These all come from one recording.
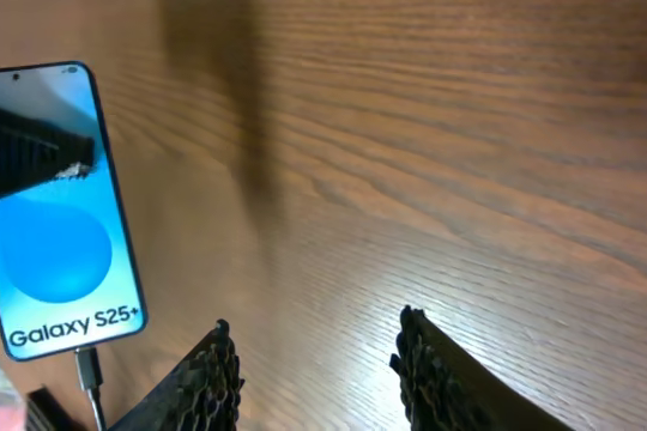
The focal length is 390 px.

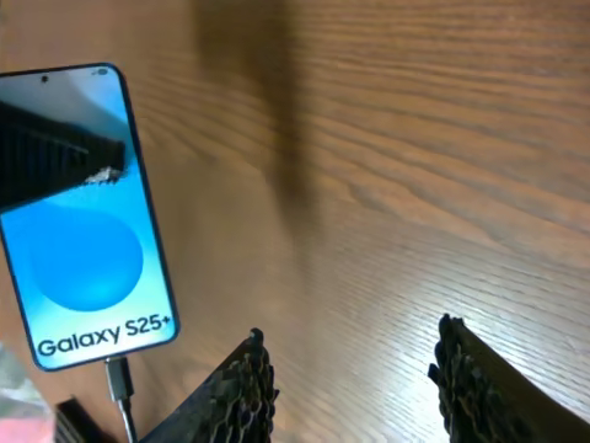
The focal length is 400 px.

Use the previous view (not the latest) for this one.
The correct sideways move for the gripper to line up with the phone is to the left.
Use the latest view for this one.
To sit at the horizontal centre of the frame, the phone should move right.
